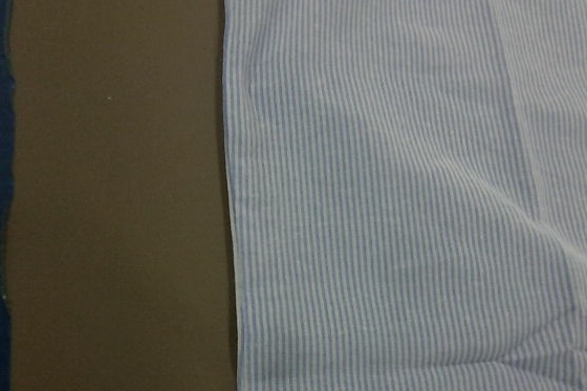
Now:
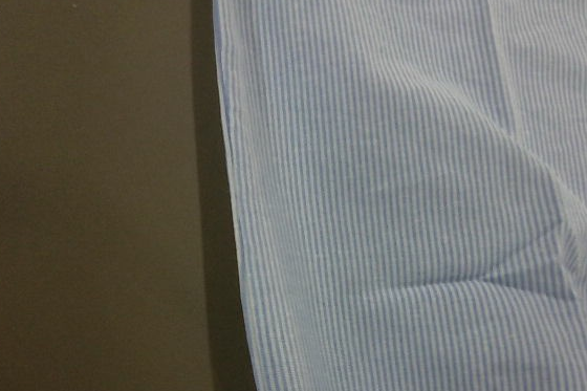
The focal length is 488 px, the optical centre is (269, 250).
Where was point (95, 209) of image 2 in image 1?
[139, 304]
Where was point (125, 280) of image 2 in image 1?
[172, 376]
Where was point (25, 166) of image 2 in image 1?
[67, 264]
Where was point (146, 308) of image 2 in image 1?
out of view
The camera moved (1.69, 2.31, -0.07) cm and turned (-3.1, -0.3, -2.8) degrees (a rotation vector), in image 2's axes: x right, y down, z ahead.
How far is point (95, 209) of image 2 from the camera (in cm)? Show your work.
Match in image 1: (139, 304)
Lens distortion: small
Corrected for the turn = (139, 304) rotated by (3.1, 0.3, 2.8) degrees = (140, 271)
Shift in y = 271 - 209 = 62 px
Pixels from centre = 271 - 250 = 21 px
Depth = (focal length · move down - pixels from centre · move ahead) / shift = (488 · 2.31 - 21 · (-0.07)) / 62 = (1127.28 - (-1.47)) / 62 = 1128.75 / 62 = 18.2 cm
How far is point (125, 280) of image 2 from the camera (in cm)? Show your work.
Match in image 1: (172, 376)
Lens distortion: small
Corrected for the turn = (172, 376) rotated by (3.1, 0.3, 2.8) degrees = (170, 343)
Shift in y = 343 - 280 = 63 px
Pixels from centre = 343 - 250 = 93 px
Depth = (focal length · move down - pixels from centre · move ahead) / shift = (488 · 2.31 - 93 · (-0.07)) / 63 = (1127.28 - (-6.51)) / 63 = 1133.79 / 63 = 18.0 cm
